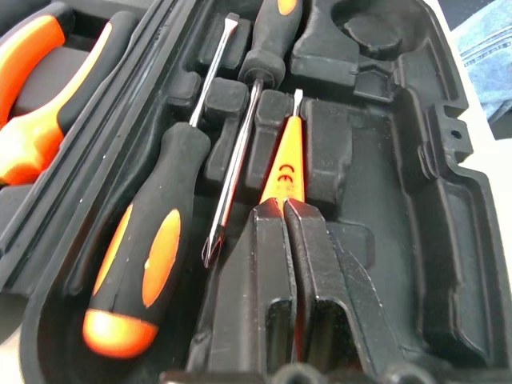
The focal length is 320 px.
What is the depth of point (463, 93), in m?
0.149
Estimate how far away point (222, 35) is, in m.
0.168
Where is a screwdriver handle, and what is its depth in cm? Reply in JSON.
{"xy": [136, 283], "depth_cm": 8.9}
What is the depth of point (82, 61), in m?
0.143
